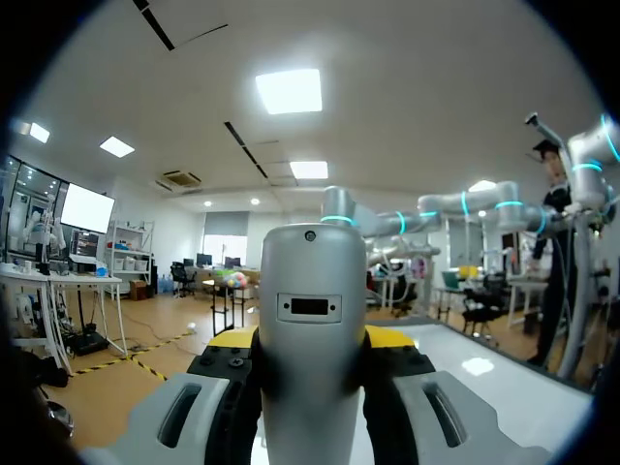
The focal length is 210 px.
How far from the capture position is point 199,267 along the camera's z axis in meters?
4.553

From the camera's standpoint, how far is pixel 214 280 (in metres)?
2.127

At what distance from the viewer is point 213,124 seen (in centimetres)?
207.2

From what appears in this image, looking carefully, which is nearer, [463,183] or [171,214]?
[463,183]

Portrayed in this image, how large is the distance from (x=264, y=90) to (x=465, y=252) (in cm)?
529.4

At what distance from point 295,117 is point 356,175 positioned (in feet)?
5.871

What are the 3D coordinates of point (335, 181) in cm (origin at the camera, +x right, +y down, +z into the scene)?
(40.2, -113.1, 387.1)

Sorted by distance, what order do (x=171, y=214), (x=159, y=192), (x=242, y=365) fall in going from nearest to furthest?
(x=242, y=365) < (x=159, y=192) < (x=171, y=214)

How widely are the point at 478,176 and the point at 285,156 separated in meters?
3.573

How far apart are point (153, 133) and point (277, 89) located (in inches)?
77.12

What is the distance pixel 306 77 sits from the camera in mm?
1405

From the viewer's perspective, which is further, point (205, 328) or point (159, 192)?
point (159, 192)

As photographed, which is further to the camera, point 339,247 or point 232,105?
point 232,105

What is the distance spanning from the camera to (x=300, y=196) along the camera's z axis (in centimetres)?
449.4

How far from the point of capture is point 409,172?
3221 millimetres

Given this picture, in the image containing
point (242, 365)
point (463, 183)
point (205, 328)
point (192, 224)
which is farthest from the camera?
point (192, 224)

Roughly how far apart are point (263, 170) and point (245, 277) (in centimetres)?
210.7

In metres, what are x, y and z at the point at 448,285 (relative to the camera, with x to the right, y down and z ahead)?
(1.670, 0.571, 2.146)

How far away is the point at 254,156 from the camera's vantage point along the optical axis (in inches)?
116.87

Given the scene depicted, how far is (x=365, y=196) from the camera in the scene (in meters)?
4.328

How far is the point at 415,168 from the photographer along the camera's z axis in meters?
3.028

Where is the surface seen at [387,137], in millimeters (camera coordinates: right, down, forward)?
(969, -1366, 2363)

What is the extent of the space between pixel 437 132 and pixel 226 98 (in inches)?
100.65
